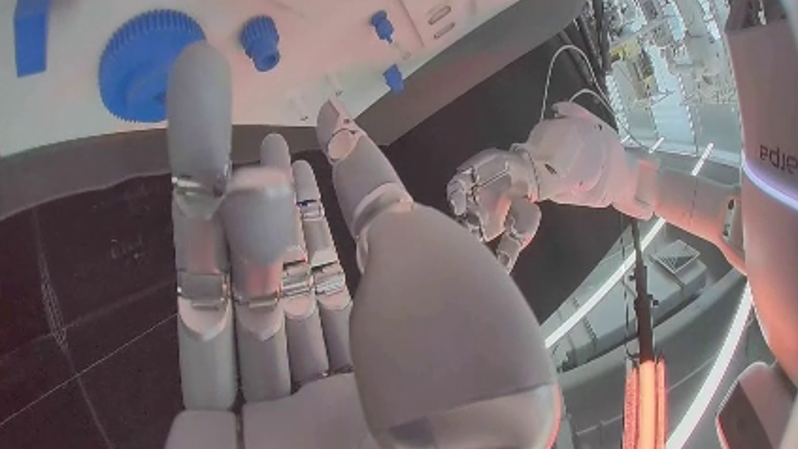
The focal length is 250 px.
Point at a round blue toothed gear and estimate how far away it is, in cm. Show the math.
Pixel: (259, 36)
Edge pixels: (259, 17), (259, 70)
Span in pixels = 70 - 17 = 53 px
Actual span ≈ 2.5 cm
Depth = focal length * actual span / span in pixels = 250 * 2.5 / 53 = 11.8 cm
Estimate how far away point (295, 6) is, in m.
0.124
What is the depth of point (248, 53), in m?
0.125
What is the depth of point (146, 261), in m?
0.486
